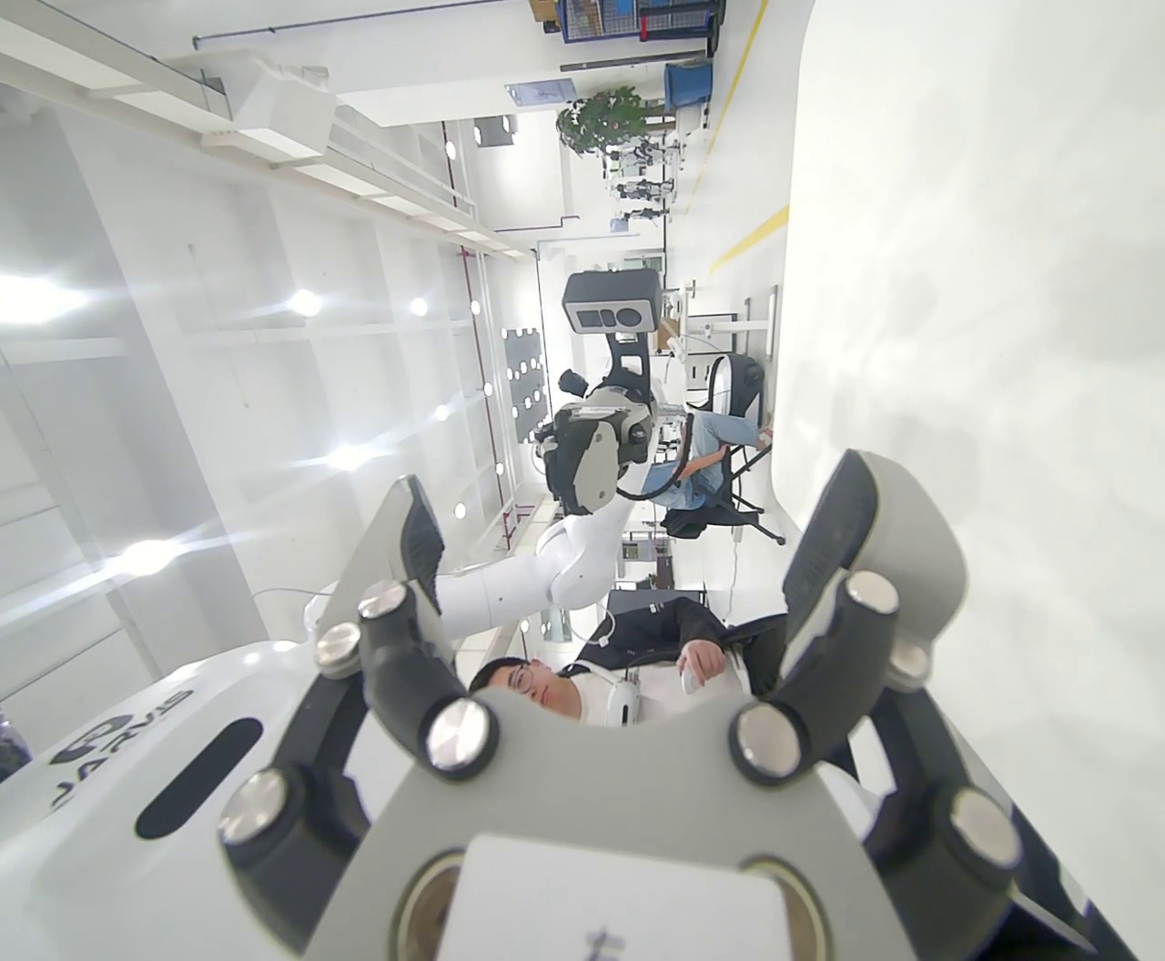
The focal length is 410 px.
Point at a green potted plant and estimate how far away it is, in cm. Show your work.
Position in the image: (596, 121)
Opposite edges: (559, 137), (645, 106)
Apparent size = √((645 - 559)² + (137 - 106)²) = 91 px
Real size ≈ 102.1 cm
Depth = focal length × real size / apparent size = 410 × 102.1 / 91 = 460.0 cm
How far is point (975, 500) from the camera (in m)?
0.23
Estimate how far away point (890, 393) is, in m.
0.31
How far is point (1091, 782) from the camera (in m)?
0.17
